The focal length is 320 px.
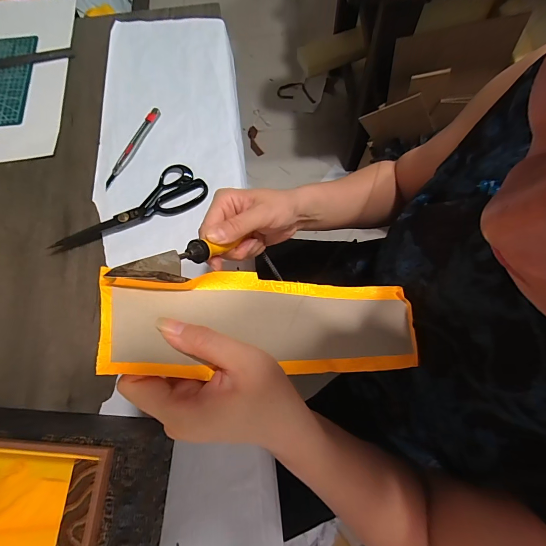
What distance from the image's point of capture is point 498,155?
0.837 feet

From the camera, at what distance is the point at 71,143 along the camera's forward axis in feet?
1.830

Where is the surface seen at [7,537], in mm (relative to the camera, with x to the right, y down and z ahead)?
(-283, 281, 341)

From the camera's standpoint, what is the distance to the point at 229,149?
1.769 feet

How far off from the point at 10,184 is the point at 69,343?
30.1 centimetres

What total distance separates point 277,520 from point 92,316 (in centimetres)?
35.4

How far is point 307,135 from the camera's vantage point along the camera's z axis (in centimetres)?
141.0

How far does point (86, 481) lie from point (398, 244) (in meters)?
0.358

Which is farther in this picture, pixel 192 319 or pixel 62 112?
pixel 62 112

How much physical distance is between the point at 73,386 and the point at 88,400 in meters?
0.030

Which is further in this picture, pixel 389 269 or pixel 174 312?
pixel 389 269

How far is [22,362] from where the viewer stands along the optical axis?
43.8cm

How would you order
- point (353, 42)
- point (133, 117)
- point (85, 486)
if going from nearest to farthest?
point (85, 486) < point (133, 117) < point (353, 42)

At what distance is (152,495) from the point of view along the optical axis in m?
0.342

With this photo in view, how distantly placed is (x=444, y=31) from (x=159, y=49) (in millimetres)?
731

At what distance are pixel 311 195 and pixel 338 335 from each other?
160 mm

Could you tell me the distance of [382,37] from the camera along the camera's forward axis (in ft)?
2.776

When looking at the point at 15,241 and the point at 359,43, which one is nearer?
the point at 15,241

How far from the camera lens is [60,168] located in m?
0.536

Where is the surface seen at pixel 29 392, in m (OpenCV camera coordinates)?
(-0.321, 0.158, 0.424)

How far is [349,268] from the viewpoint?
1.846 feet

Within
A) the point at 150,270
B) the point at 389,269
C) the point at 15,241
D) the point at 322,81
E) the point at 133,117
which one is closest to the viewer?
the point at 150,270

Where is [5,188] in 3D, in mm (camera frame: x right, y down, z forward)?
(-442, -140, 529)
